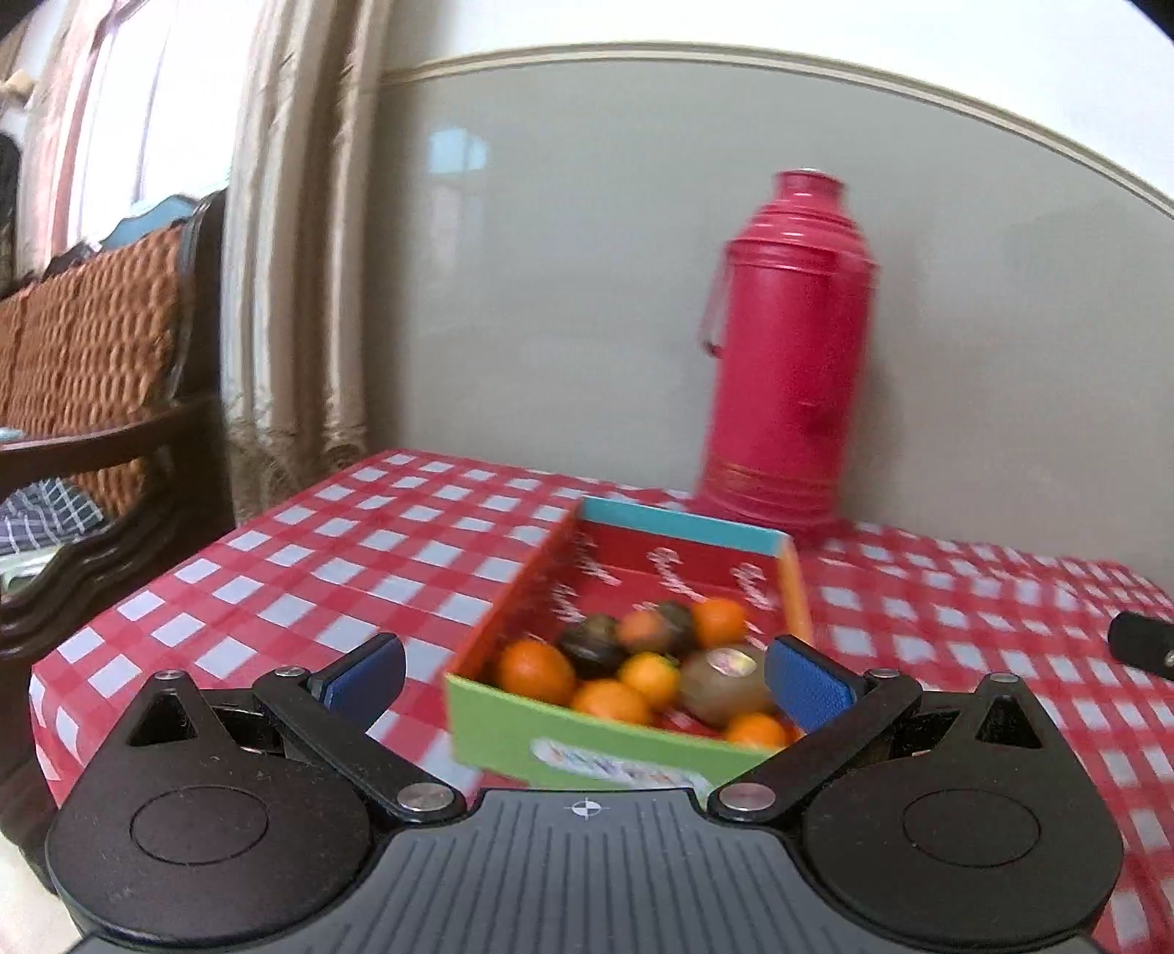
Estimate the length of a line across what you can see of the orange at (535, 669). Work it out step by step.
Physical size ~ 4.2 cm
Endpoints: (498, 659), (575, 680)
Size in the image = sqrt((575 - 498)**2 + (680 - 659)**2) = 80 px
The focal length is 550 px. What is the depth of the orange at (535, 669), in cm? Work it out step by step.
Distance from the camera = focal length * physical size / size in the image = 550 * 4.2 / 80 = 28.9 cm
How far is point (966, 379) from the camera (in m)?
0.526
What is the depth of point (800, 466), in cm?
46.9
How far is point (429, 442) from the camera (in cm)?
74.2
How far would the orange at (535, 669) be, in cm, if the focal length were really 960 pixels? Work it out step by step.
Distance from the camera = focal length * physical size / size in the image = 960 * 4.2 / 80 = 50.4 cm
